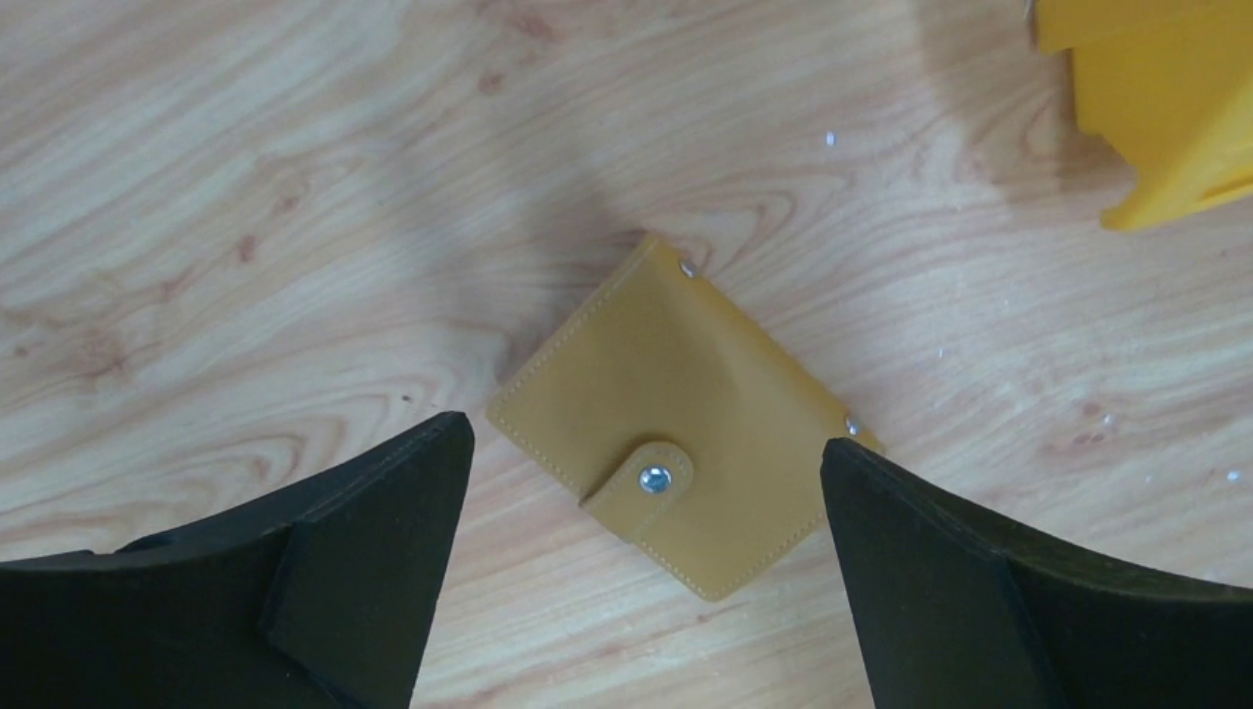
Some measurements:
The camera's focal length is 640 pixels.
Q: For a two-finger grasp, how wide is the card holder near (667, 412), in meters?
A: 0.103 meters
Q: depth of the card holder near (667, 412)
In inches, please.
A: 7.7 inches
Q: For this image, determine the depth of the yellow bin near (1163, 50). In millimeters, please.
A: 151 millimeters
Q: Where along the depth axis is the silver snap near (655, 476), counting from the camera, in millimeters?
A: 196 millimeters
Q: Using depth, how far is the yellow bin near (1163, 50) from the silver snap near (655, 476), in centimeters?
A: 16.9 centimeters
